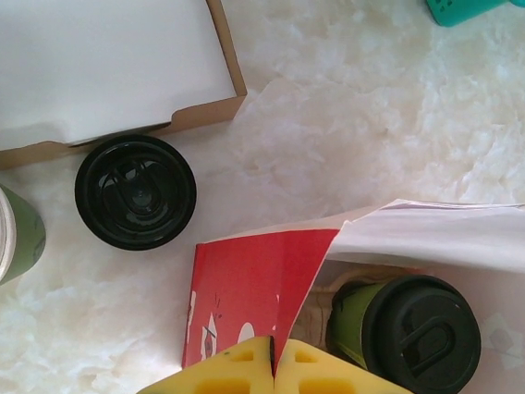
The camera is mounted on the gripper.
* **horizontal and vertical fingertip correction for the cardboard box at <201, 115>:** Left by 62 millimeters, up by 21 millimeters
* **the cardboard box at <201, 115> approach depth from the gripper tips:** 242 millimeters
